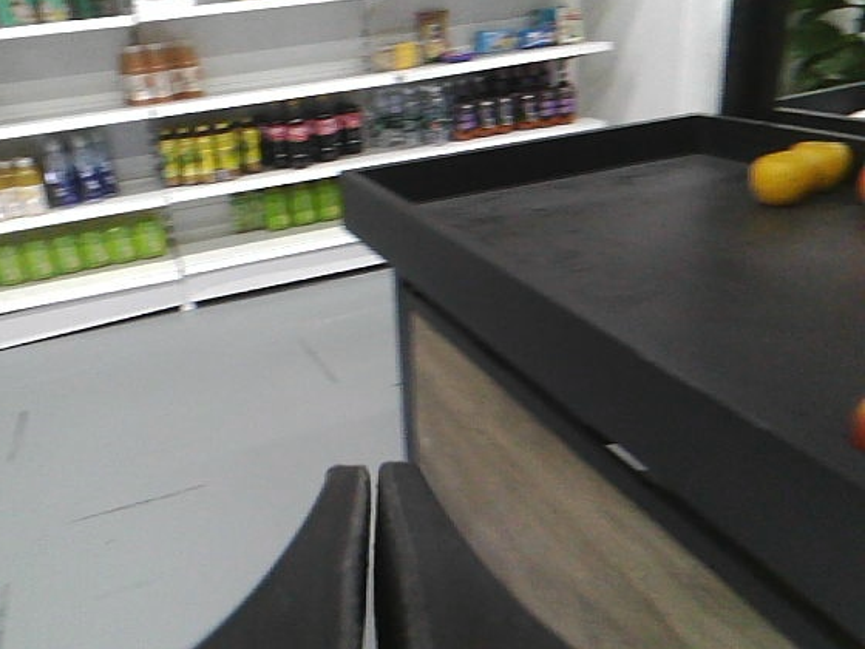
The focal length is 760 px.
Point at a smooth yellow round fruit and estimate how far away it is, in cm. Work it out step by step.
Location: (780, 176)
Edge pixels: (782, 152), (782, 204)
Size in pixels = 204 - 152 = 52 px
Real size ~ 7.5 cm
Distance from the camera = focal length * real size / size in pixels = 760 * 7.5 / 52 = 109.6 cm
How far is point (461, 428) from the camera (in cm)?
116.9
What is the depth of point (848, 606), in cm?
43.7
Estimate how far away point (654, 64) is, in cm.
305.7
